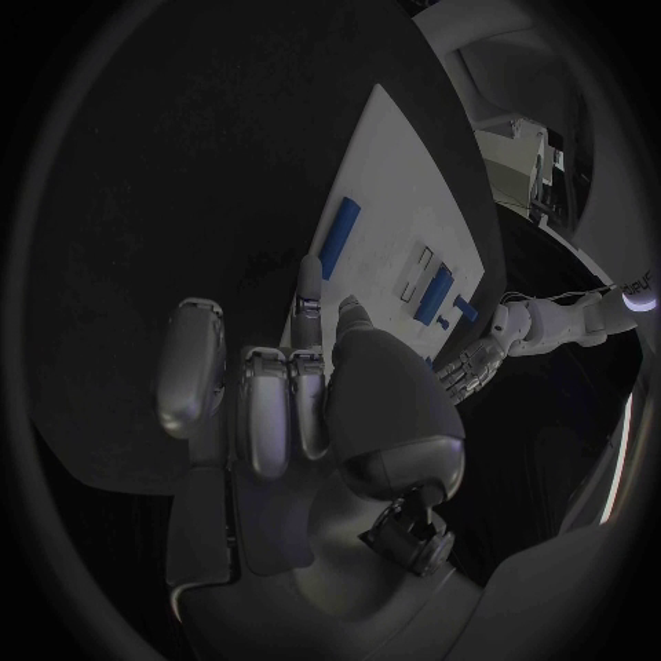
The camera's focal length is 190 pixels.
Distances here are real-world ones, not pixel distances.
- the spot at (x=481, y=211) to the spot at (x=211, y=274) straight line: 36.8 cm.
- estimated depth of the spot at (x=398, y=328): 24.8 cm.
- depth reading for the spot at (x=481, y=211): 21.5 cm.
- 3D distance between the spot at (x=287, y=127) and the spot at (x=398, y=328): 22.6 cm.
